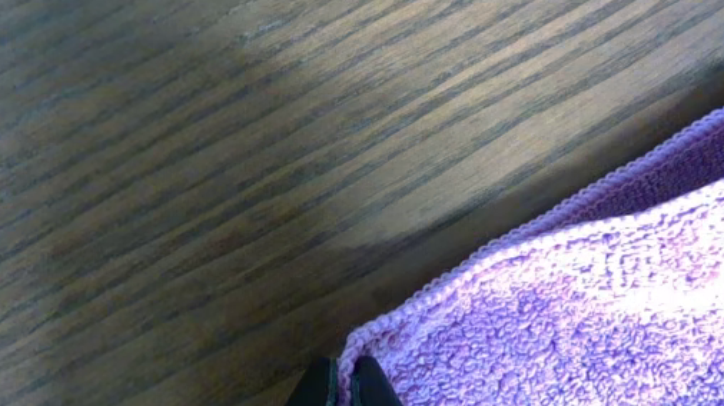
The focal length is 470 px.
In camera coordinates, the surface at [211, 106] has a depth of 107 mm.
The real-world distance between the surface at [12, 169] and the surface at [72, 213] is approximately 16 mm.
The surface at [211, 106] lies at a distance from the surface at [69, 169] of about 34 mm.
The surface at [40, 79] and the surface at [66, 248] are 38 mm apart.
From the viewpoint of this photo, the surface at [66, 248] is 99 mm away.
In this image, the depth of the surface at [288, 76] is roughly 110 mm.
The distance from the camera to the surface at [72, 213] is 100 mm.
